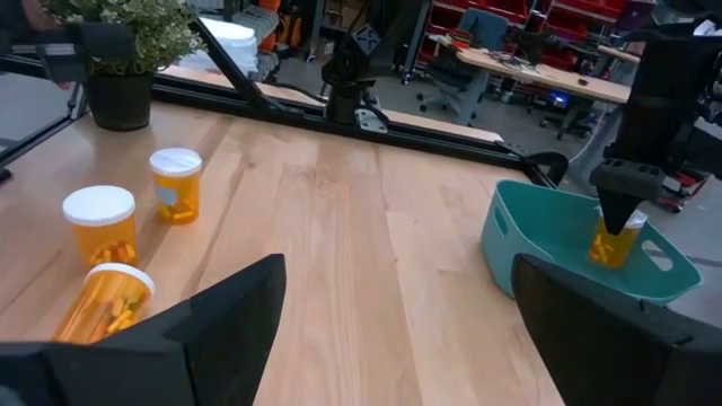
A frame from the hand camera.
Sideways move to line up with the orange medicine bottle at column 176, row 162, please.

18.6 centimetres left

What's the remaining forward stroke to the small potted green plant at column 156, row 18?

35.5 centimetres

In the camera's picture, would you move the gripper up or down to point at the small potted green plant at column 156, row 18?

up

The teal bin at column 543, row 219: nearer than 60 centimetres to the end effector's fingertips?

yep

